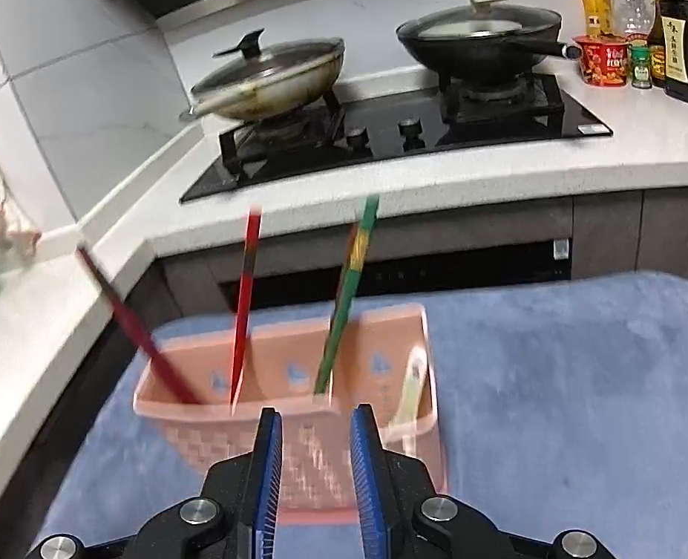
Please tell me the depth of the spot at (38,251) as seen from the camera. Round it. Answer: 76 cm.
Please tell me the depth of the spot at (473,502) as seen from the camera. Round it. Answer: 30 cm.
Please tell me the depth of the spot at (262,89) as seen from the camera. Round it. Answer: 75 cm.
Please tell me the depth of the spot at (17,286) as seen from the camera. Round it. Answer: 72 cm.
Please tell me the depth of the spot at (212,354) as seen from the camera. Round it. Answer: 31 cm.
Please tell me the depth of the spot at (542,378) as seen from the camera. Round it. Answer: 38 cm.
